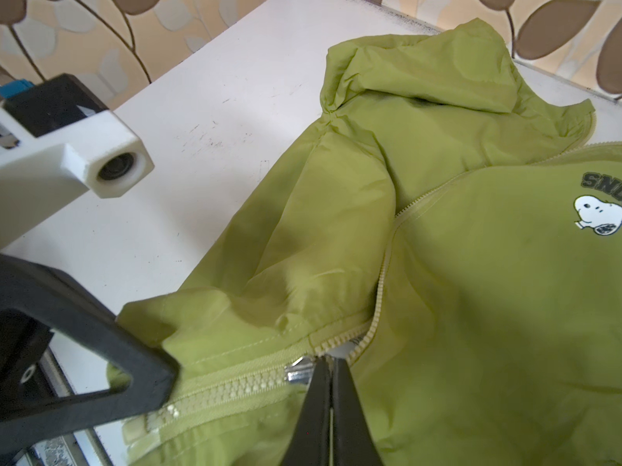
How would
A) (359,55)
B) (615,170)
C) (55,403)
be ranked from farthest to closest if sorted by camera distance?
(359,55) > (615,170) > (55,403)

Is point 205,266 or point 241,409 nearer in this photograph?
point 241,409

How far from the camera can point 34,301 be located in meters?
0.11

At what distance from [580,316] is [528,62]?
41.7 centimetres

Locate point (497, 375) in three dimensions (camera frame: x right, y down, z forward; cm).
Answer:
(16.3, 11.7, 21.7)

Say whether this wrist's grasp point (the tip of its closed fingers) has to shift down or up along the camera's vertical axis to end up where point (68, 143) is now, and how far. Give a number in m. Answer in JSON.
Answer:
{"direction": "up", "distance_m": 0.085}

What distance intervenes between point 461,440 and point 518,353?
0.278 ft

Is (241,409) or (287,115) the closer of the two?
(241,409)

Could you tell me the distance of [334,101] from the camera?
0.34 metres

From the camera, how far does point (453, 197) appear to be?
0.865 ft

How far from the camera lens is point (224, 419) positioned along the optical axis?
0.12m

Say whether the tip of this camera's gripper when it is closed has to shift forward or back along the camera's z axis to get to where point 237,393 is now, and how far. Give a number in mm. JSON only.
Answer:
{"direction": "forward", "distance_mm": 20}

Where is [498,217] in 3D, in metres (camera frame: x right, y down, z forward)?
(0.180, -0.014, 0.236)

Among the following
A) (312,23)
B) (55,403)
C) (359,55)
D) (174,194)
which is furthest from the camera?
(312,23)

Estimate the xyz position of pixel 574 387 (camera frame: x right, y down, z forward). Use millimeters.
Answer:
(206, 113, 190)

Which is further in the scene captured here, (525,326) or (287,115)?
(287,115)

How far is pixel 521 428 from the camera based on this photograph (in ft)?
0.65

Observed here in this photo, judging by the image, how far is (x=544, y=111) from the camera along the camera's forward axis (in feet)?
0.99

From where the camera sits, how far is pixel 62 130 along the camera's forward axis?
4.89 inches

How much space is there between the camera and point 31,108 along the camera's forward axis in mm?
125

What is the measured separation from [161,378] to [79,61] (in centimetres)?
56.7

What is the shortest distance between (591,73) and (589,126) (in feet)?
0.59

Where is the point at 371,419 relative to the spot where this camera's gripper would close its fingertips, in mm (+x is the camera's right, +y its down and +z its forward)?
(43, 92, 115)

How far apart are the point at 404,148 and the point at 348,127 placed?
0.08 m

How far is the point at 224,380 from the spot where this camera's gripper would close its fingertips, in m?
0.05

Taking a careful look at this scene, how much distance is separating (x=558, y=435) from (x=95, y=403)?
0.29 metres

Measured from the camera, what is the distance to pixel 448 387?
0.22 meters
